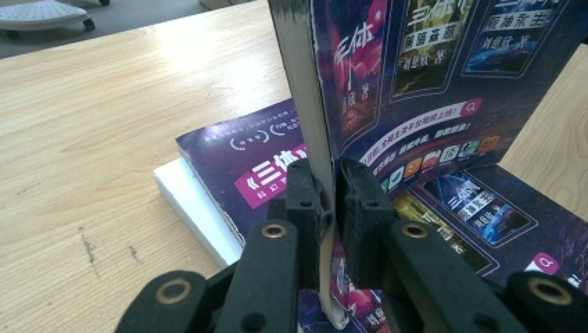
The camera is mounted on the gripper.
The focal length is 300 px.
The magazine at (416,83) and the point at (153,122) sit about twenty-two centimetres from each other.
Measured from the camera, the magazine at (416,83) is fourteen centimetres away.
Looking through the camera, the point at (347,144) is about eleven centimetres away.
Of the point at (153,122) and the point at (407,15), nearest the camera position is the point at (407,15).
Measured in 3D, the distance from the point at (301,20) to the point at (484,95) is fifteen centimetres.
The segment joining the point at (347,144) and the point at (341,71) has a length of three centimetres.
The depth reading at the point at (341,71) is eight centimetres.
